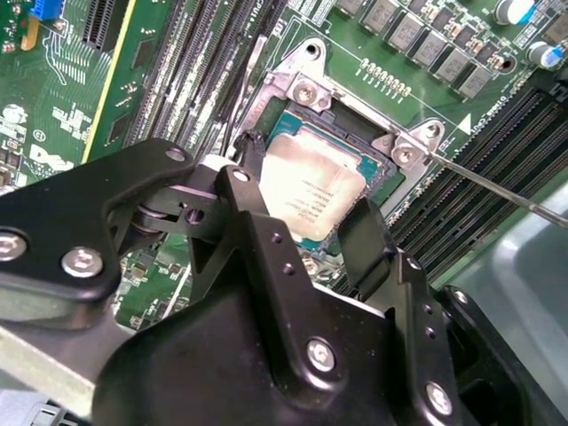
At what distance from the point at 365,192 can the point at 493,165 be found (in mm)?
53

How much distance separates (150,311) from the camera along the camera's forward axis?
0.207m

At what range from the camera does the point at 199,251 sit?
109 mm

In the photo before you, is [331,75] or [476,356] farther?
[331,75]

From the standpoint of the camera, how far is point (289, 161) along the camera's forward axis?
0.140m

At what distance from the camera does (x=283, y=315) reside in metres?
0.065

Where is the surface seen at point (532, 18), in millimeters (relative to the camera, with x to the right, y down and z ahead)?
(84, -65, 117)

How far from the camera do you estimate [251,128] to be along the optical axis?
0.142m

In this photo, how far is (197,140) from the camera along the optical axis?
14.5 centimetres

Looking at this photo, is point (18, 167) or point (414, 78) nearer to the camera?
point (414, 78)

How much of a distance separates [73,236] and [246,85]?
0.089m

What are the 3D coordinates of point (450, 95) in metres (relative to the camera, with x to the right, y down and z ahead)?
(0.063, -0.043, 0.132)

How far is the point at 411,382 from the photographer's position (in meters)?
0.068

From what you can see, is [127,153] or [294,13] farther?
[294,13]

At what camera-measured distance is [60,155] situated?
155 mm

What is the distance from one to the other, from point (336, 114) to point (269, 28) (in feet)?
0.130

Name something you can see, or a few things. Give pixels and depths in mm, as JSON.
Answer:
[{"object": "cpu", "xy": [313, 188], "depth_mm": 145}, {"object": "motherboard socket", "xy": [328, 119], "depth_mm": 137}, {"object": "thin socket lever", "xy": [498, 188], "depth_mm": 147}]

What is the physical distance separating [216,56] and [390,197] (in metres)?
0.092
